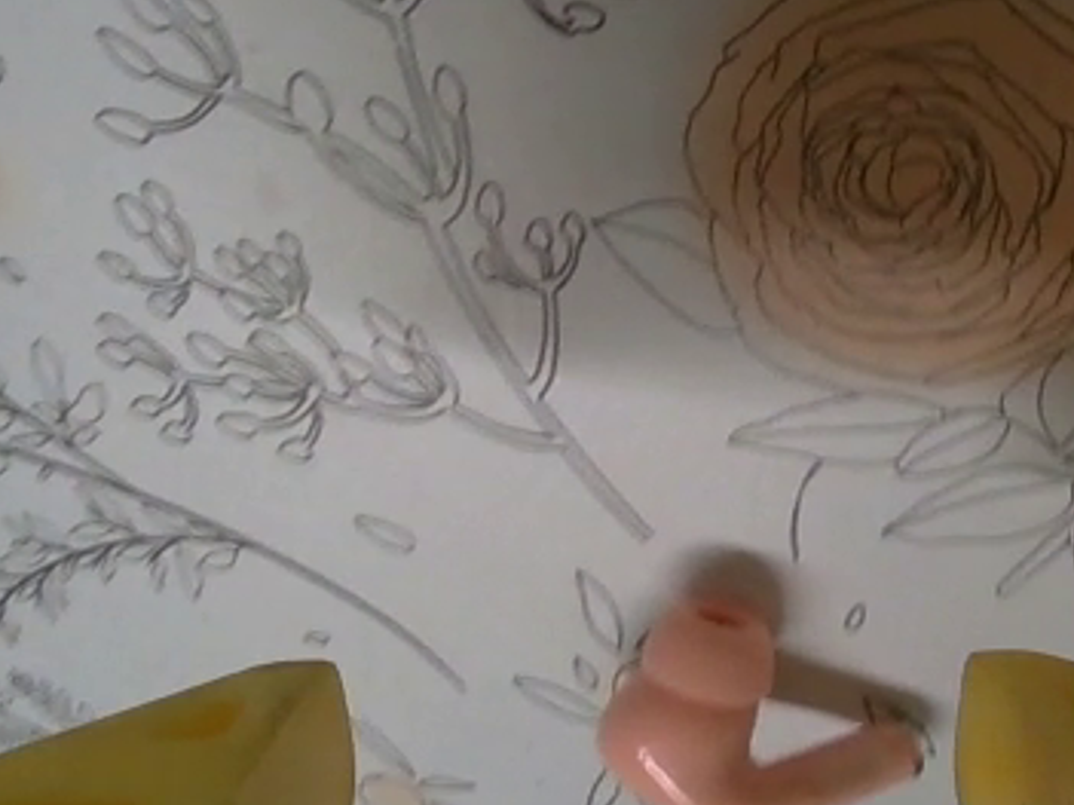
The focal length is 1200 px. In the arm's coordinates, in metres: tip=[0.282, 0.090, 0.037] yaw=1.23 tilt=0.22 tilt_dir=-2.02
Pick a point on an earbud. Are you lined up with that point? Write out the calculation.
Earbud: pixel (729, 733)
Where the gripper would land: (709, 507)
Gap right in the picture ≈ 0.003 m
Gap up in the picture ≈ -0.018 m
Picture right, in the arm's axes = (cos(yaw), sin(yaw)) = (cos(1.23), sin(1.23)) = (0.334, 0.942)
Picture up, in the arm's axes = (-sin(yaw), cos(yaw)) = (-0.942, 0.334)
Move = gap right × picture right + gap up × picture up = 0.003 × (0.334, 0.942) + (-0.018) × (-0.942, 0.334) = (0.018, -0.003) m
Goal = tip + move = (0.282, 0.090) + (0.018, -0.003) = (0.300, 0.087) m
Distance to move = √(0.018² + (-0.003)²) = 0.018 m
Lined up (within 0.02 m)? 0.018 < 0.02, so yes
